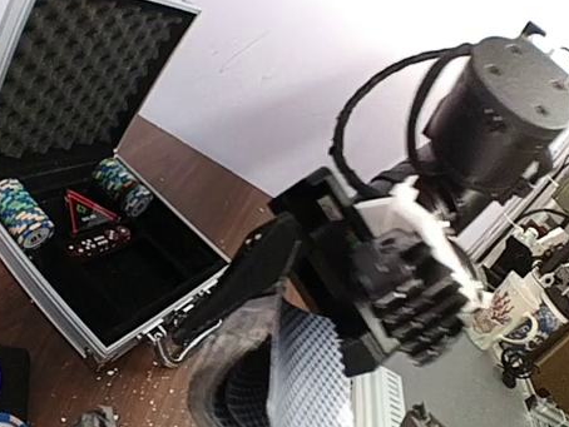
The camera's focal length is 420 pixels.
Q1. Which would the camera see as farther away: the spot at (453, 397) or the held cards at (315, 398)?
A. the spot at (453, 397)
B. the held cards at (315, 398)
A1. A

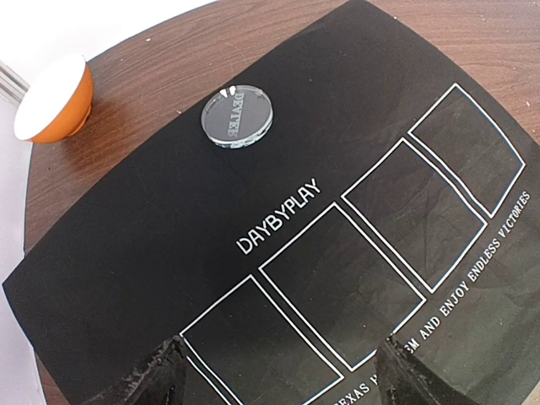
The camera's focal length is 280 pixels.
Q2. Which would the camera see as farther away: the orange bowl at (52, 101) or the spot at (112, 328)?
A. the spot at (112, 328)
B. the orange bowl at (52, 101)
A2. B

